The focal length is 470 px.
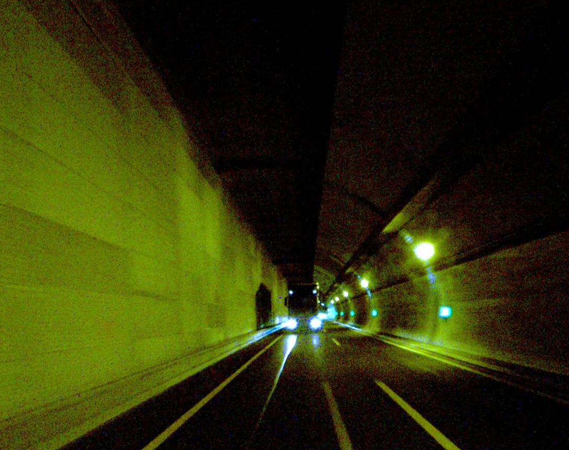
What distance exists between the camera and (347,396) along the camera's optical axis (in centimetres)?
865

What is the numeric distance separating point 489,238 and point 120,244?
31.5 feet

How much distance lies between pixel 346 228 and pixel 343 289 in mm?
37011

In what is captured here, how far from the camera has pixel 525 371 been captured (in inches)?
409

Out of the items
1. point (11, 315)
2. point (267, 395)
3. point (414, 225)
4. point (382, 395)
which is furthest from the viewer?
point (414, 225)

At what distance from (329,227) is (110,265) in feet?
69.1

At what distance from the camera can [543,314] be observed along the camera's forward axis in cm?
1062

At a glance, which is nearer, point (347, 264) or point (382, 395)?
point (382, 395)

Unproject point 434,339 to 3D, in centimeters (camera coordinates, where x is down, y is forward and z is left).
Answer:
(476, 1892, -635)

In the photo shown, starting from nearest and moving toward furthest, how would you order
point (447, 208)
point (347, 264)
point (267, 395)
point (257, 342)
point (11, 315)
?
point (11, 315) < point (267, 395) < point (447, 208) < point (257, 342) < point (347, 264)

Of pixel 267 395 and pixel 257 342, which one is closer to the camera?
pixel 267 395

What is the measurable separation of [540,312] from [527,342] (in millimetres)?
864

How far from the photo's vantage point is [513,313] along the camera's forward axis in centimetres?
1215

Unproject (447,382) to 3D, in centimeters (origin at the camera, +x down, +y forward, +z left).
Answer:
(347, 989, -367)

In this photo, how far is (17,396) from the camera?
604 cm

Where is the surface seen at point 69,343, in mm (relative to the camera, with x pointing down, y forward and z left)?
(1924, 7540, 3456)

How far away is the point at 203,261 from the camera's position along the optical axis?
59.3 feet

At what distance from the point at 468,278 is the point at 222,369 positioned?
8.64 metres

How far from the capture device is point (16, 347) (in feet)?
20.4

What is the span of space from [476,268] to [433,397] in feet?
24.2

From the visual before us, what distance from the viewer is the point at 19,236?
21.9 feet

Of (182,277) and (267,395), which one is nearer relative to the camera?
(267,395)

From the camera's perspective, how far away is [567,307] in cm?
963
